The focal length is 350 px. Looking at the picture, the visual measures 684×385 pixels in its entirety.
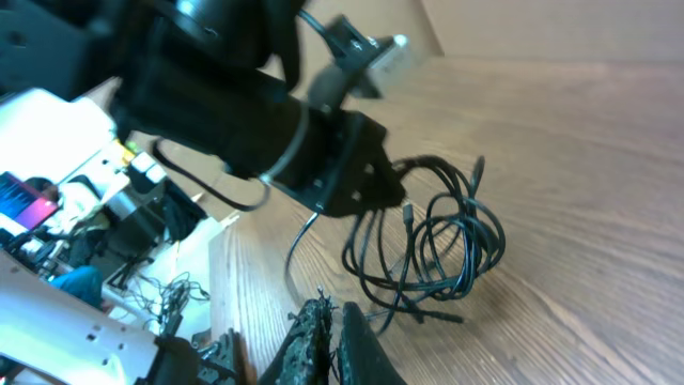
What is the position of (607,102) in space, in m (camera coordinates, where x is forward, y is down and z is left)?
(0.489, -0.126, -0.382)

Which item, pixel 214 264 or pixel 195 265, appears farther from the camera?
pixel 195 265

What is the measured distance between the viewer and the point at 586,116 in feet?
1.62

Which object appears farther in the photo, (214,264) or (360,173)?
(214,264)

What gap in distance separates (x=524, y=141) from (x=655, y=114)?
0.15 m

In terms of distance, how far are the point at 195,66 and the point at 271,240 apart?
609 millimetres

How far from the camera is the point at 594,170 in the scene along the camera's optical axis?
422 mm

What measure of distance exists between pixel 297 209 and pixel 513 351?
535 millimetres

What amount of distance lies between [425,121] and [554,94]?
24.2 centimetres

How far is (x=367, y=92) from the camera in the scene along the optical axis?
23.5 centimetres

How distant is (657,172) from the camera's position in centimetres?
37.6

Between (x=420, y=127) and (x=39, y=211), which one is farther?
(x=39, y=211)

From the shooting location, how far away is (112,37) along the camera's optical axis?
151 mm

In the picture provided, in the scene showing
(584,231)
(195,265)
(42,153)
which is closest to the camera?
(584,231)

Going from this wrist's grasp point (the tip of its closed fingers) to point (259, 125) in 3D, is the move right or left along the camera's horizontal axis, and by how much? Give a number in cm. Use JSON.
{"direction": "left", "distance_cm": 4.4}

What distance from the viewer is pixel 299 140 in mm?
207

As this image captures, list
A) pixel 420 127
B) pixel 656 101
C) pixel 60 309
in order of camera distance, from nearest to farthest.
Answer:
1. pixel 60 309
2. pixel 656 101
3. pixel 420 127

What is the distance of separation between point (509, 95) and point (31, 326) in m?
0.73

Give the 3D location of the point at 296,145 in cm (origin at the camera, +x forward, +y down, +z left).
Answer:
(20.7, -2.7, 2.5)

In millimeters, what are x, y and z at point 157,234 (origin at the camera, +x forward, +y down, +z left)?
(3639, 465, 1914)

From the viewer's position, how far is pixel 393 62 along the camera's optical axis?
0.766 feet

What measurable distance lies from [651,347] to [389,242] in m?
0.32

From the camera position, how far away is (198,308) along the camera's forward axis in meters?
2.37

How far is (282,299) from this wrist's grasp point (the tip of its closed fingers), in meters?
0.52

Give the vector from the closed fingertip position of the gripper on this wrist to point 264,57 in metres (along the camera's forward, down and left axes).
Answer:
(0.073, -0.100, 0.036)

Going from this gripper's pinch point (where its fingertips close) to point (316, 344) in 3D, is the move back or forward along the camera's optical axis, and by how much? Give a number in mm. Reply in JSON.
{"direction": "back", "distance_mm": 27}

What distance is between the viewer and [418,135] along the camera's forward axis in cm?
71.5
